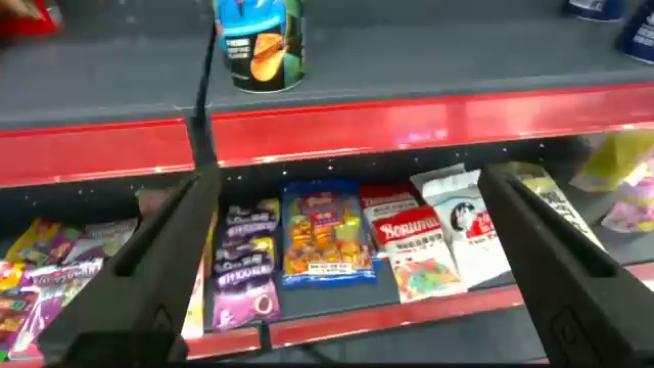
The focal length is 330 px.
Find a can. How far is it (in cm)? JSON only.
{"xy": [260, 25], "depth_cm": 22.7}
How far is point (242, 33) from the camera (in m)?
0.23
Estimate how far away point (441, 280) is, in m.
0.59
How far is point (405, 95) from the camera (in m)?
0.26
